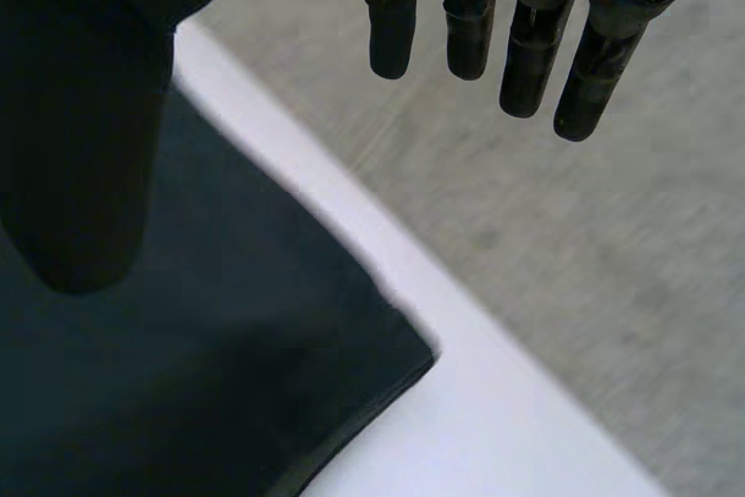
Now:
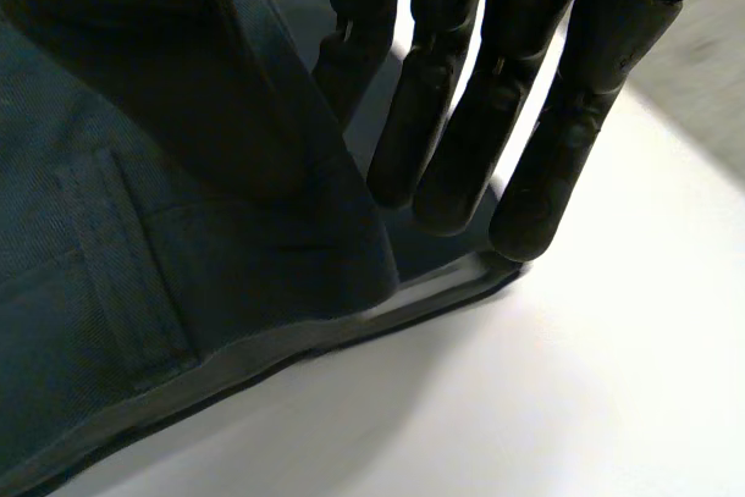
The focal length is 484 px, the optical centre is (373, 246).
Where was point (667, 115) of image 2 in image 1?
[468, 289]
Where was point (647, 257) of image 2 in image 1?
[453, 438]
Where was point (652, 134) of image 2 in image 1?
[457, 308]
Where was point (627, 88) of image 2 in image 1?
[435, 263]
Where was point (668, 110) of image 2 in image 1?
[469, 285]
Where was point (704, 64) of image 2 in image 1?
[492, 250]
